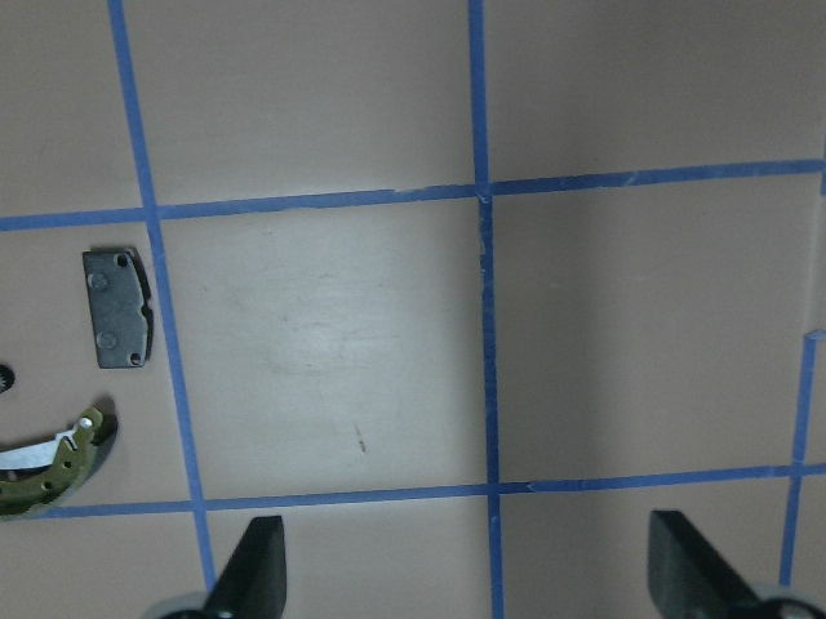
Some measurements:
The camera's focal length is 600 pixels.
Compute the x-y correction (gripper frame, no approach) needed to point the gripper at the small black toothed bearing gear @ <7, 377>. Left: 33.0 cm / down: 2.7 cm.
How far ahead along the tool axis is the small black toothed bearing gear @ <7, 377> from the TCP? Roughly 29.5 cm.
